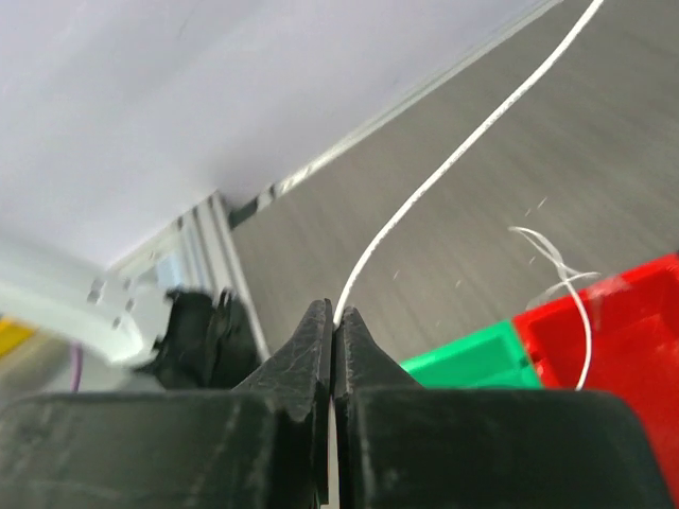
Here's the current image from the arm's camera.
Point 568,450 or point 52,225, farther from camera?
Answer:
Point 52,225
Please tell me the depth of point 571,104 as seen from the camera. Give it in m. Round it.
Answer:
0.51 m
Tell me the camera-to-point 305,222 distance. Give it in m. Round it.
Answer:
0.60 m
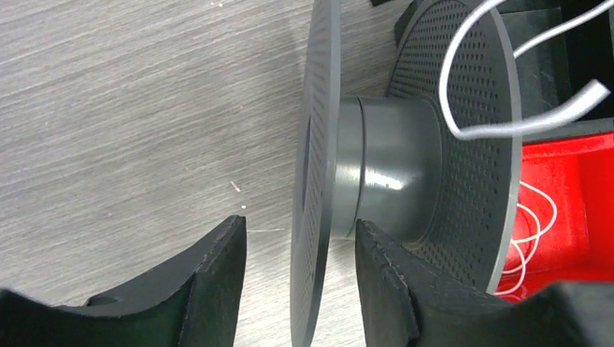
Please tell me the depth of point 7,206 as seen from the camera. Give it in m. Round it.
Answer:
0.31 m
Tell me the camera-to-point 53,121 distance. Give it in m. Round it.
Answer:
0.31 m
